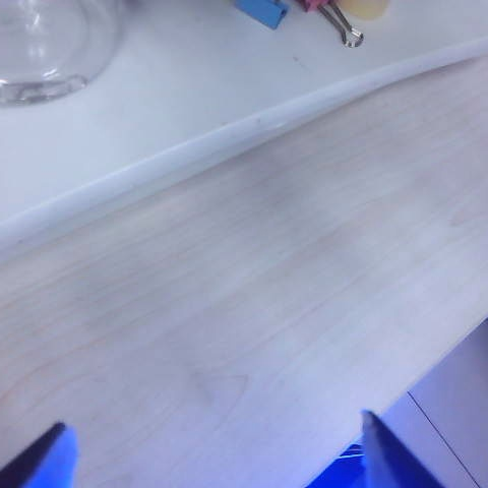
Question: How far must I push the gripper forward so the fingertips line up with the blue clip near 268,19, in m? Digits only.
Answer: 0.216

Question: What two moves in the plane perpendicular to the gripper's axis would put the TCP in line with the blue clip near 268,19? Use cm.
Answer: 1.2 right, 6.4 up

